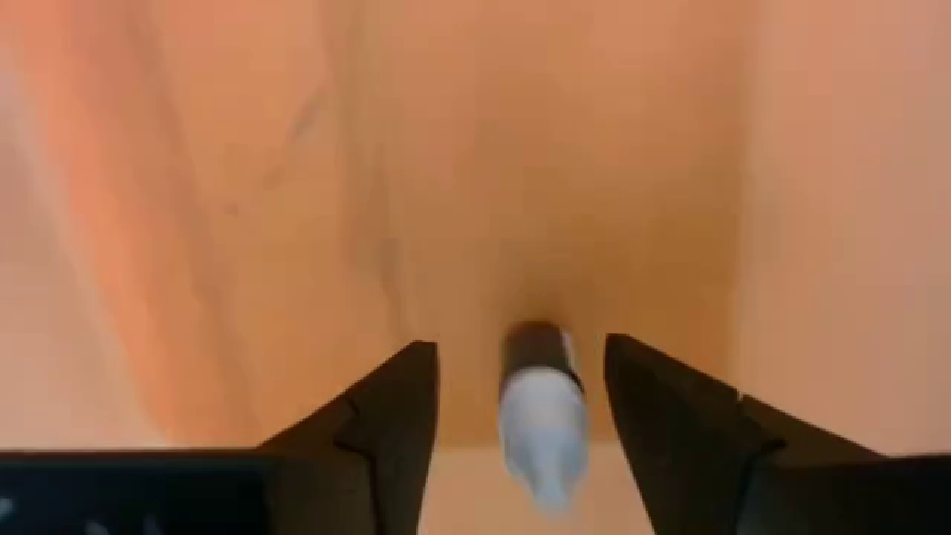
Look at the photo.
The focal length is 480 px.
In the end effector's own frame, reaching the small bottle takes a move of 2 millimetres to the right, 1 millimetre down and 22 millimetres back.
